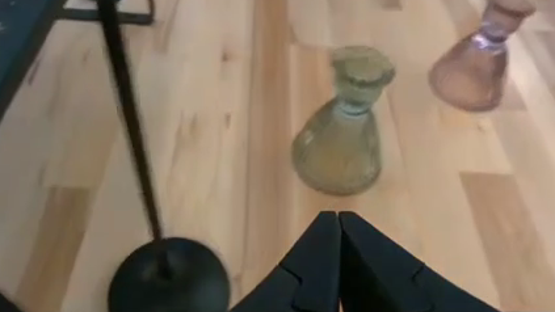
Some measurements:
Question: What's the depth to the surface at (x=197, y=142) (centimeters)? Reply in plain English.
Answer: The distance from the camera to the surface at (x=197, y=142) is 33.9 centimeters.

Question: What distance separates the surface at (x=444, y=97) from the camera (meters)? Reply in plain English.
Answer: The surface at (x=444, y=97) sits 0.394 meters from the camera.

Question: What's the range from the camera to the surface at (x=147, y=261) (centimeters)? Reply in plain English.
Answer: The distance from the camera to the surface at (x=147, y=261) is 25.9 centimeters.

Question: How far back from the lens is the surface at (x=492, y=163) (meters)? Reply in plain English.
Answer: The distance between the lens and the surface at (x=492, y=163) is 0.349 meters.

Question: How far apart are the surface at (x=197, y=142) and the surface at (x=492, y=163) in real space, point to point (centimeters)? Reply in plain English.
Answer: The straight-line distance between the surface at (x=197, y=142) and the surface at (x=492, y=163) is 24.6 centimeters.

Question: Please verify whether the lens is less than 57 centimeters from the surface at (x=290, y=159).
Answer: yes

